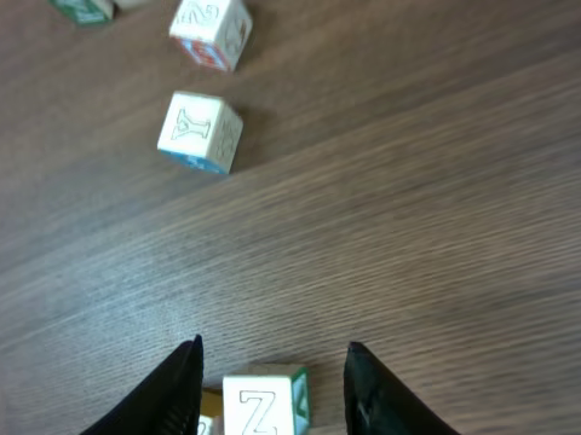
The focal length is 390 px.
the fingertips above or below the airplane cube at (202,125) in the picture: Below.
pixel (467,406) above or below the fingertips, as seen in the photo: Below.
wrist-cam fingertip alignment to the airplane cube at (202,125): Left 4 centimeters, up 3 centimeters.
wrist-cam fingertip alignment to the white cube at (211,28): Left 3 centimeters, up 8 centimeters.
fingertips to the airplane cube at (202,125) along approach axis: 12 centimeters.
